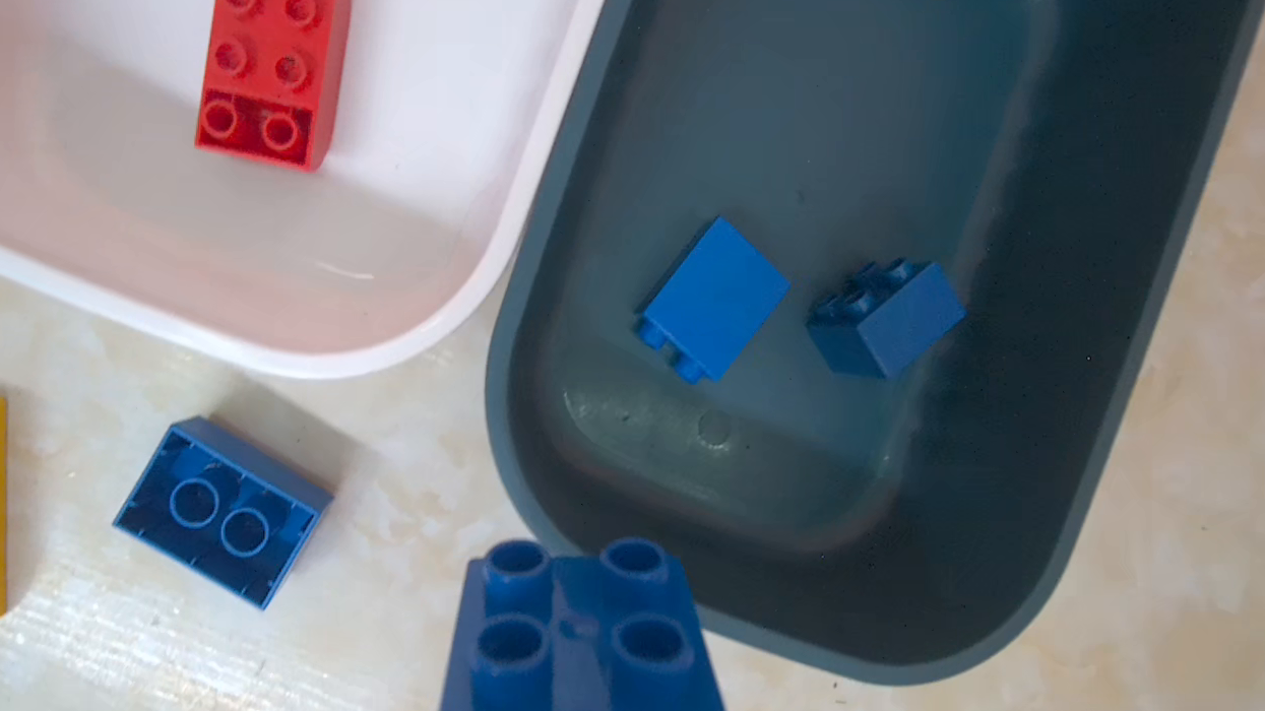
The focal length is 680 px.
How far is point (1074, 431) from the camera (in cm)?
18.9
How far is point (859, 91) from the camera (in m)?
0.235
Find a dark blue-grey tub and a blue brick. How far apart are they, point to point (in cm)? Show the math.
Dark blue-grey tub: at (858, 49), depth ≈ 23.4 cm
Blue brick: at (715, 295), depth ≈ 21.5 cm
Difference across the image ≈ 9.6 cm
Depth difference = 23.4 − 21.5 = 1.9 cm
Distance = √(difference across the image² + depth difference²) = √(9.6² + 1.9²) = 9.8 cm
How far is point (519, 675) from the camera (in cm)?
7.3
